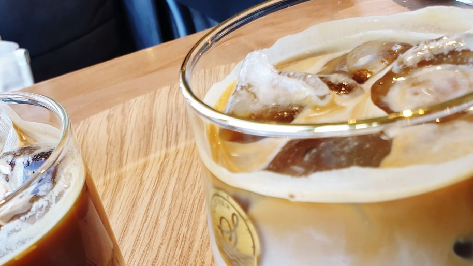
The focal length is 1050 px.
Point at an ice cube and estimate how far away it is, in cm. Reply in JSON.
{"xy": [330, 153], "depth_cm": 27.4}
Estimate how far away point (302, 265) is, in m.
0.291
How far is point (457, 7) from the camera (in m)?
0.336
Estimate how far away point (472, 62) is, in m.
0.299
